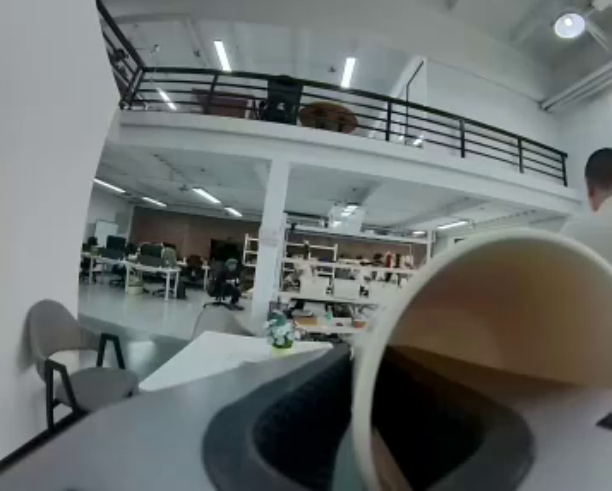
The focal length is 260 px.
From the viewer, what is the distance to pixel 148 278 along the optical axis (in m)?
7.330

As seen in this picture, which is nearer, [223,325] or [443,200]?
[223,325]

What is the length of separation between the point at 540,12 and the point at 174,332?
27.923 ft

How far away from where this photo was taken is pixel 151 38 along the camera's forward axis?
4.875 meters

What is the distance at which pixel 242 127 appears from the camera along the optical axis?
10.075 ft

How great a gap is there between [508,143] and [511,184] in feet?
2.931

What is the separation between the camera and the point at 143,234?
7.775 meters

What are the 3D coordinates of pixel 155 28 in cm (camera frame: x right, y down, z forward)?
(-376.8, -483.3, 455.8)

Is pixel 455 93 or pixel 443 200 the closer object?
pixel 455 93

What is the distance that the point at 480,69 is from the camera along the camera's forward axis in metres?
3.409

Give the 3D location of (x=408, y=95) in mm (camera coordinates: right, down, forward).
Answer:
(1970, -2994, 4333)

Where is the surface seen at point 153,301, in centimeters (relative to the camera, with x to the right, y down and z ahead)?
(-349.2, 130.0, 568.0)

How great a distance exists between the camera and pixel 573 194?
118.54 inches

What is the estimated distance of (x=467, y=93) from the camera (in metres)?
3.518

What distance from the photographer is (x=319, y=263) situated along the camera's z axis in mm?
3243

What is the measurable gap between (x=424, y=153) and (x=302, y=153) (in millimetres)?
1629

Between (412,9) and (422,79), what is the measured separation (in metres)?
1.437

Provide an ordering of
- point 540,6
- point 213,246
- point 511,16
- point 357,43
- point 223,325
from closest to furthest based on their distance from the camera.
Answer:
point 223,325
point 540,6
point 511,16
point 357,43
point 213,246

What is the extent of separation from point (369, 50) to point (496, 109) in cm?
308.3

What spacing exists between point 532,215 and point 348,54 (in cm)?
552.2

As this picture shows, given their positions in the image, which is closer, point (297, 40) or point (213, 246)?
point (297, 40)

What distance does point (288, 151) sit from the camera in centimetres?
314.9

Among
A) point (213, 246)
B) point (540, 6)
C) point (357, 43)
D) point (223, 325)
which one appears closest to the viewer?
point (223, 325)
